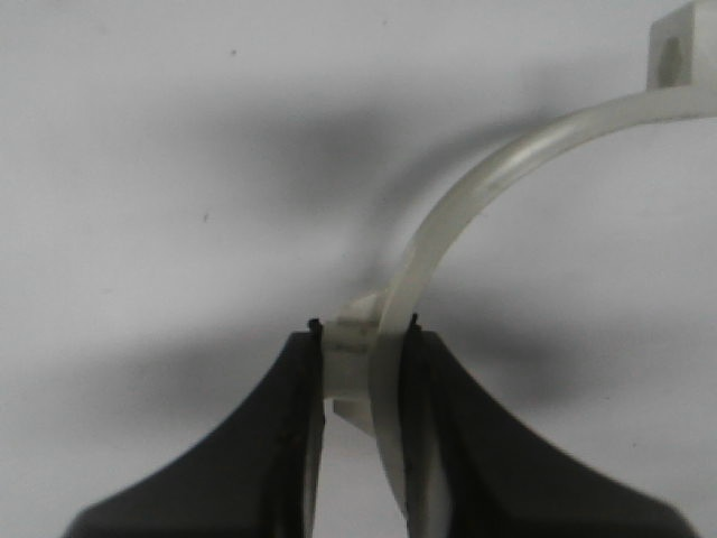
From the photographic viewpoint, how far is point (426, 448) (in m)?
0.094

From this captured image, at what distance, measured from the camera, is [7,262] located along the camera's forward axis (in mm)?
153

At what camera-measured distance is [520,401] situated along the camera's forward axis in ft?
0.590

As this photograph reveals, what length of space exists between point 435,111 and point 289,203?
2.06 inches

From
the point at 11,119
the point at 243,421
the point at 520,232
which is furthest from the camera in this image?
the point at 520,232

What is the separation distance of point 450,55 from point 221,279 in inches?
3.78

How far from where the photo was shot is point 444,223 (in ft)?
0.392

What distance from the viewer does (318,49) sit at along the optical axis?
0.161m

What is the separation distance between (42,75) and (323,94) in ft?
0.250

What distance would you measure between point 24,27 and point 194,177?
0.058 meters

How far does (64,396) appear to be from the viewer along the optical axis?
0.158 metres

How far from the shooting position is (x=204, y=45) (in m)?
0.156

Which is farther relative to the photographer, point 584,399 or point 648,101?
point 584,399

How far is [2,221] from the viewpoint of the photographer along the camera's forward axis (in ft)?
0.497

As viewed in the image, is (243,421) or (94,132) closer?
(243,421)

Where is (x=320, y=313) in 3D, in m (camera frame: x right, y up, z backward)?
(-0.012, -0.021, -0.168)

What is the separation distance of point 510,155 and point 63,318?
0.422 feet

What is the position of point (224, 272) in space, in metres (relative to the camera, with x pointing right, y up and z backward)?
(-0.040, -0.008, -0.162)

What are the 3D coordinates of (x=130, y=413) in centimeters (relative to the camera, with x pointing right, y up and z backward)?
(-6.7, -4.9, -16.2)

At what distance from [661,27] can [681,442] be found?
0.140 meters

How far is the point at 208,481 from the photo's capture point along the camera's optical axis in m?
0.066

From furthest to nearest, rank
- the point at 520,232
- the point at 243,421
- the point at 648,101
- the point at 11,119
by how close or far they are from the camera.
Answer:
the point at 520,232
the point at 11,119
the point at 648,101
the point at 243,421

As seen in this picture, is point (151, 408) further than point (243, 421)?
Yes
